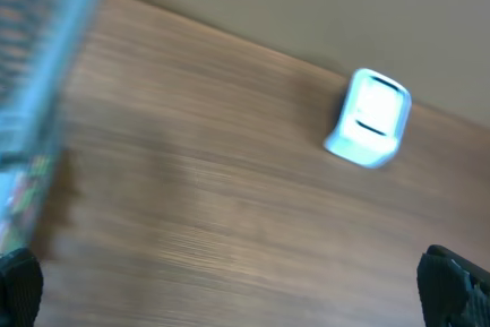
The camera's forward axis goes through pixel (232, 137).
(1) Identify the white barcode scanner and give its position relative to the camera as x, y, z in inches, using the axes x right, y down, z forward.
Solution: (7.7, 0.1, 21.3)
